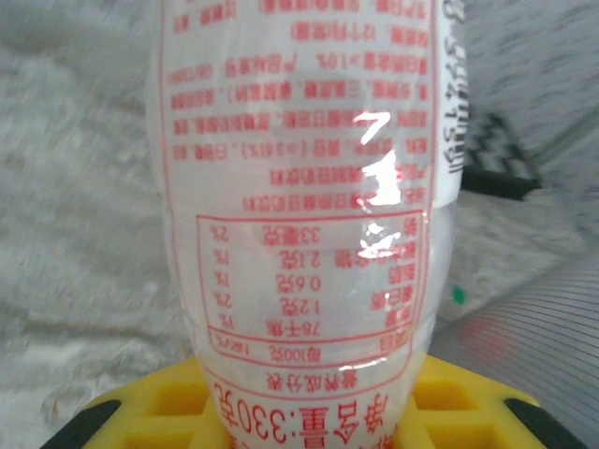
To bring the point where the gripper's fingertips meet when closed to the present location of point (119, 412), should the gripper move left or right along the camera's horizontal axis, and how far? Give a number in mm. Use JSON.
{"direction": "left", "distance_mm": 32}

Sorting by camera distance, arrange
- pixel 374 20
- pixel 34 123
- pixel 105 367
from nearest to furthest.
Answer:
pixel 374 20 → pixel 105 367 → pixel 34 123

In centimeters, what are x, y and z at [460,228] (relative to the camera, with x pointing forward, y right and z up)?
(54.7, 23.4, -0.5)

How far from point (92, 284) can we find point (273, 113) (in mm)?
307

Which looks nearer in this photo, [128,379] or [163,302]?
[128,379]

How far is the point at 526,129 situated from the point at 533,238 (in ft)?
0.97

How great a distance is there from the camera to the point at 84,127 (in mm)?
370

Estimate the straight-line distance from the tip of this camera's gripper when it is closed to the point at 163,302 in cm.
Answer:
25.4

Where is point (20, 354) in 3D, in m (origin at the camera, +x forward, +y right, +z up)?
(0.255, -0.199, -0.090)

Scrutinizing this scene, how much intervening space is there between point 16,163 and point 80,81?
127 mm

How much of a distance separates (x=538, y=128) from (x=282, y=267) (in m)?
0.92

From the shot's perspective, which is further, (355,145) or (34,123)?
(34,123)

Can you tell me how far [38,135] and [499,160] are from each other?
0.65 meters

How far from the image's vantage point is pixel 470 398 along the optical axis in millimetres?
64

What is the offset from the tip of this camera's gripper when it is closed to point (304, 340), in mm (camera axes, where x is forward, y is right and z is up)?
(-41, -1, 19)

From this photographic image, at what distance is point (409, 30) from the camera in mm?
51

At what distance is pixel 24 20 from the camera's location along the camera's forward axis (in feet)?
1.35

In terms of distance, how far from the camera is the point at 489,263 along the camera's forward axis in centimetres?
53.1

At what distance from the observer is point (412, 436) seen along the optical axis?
53 mm

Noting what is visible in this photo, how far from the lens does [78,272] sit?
0.30 metres

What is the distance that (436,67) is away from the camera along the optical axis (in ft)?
0.18

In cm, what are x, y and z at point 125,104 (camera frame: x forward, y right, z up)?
(40.7, -19.9, 13.5)

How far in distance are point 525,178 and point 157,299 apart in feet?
2.03

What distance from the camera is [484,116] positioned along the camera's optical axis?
0.69m

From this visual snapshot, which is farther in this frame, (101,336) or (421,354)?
(101,336)

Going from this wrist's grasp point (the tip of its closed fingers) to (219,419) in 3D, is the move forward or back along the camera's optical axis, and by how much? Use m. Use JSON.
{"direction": "back", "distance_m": 0.034}

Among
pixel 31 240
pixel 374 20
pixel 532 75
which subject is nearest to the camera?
pixel 374 20
